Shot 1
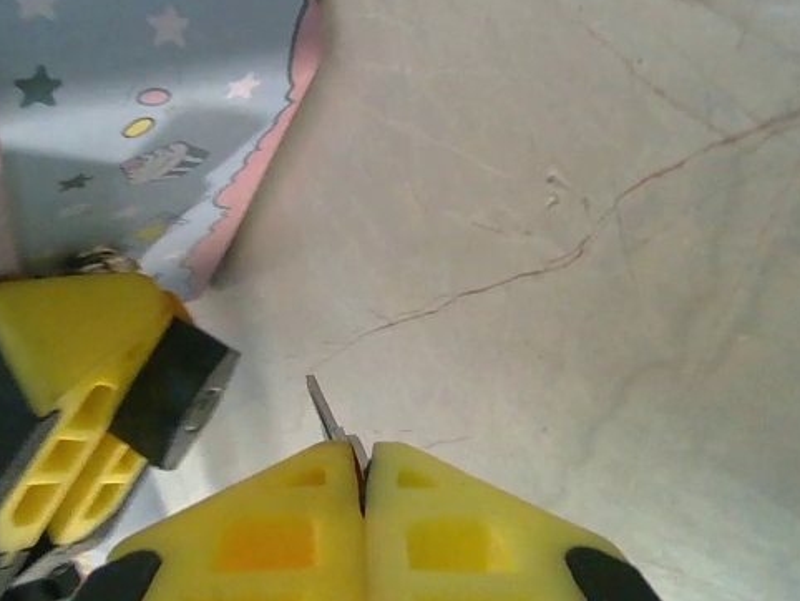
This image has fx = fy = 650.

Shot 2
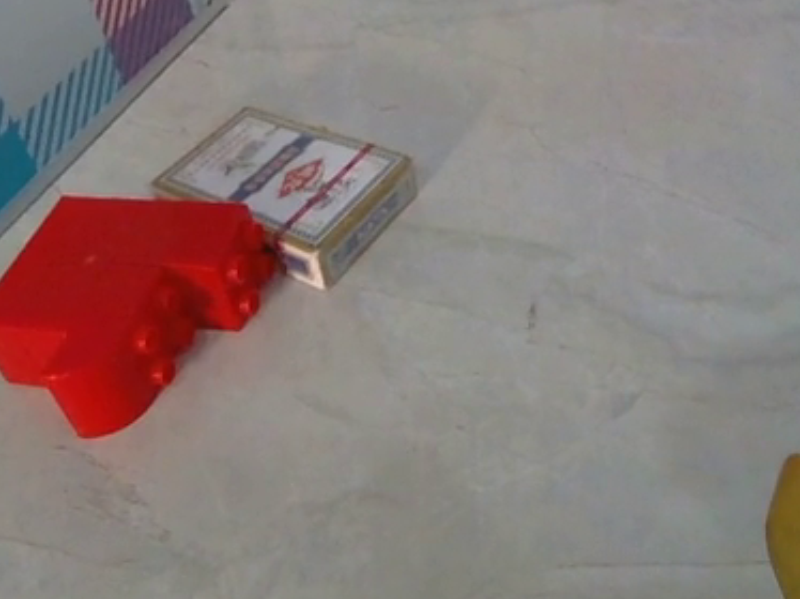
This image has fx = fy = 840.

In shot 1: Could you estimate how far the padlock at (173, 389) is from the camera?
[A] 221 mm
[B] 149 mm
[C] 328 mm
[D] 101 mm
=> [B]
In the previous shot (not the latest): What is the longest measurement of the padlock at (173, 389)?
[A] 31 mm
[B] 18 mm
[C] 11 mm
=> [A]
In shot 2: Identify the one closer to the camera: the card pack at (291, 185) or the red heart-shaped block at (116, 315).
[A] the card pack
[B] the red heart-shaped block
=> [B]
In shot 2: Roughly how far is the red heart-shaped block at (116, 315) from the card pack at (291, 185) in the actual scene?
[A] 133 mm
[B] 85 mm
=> [B]
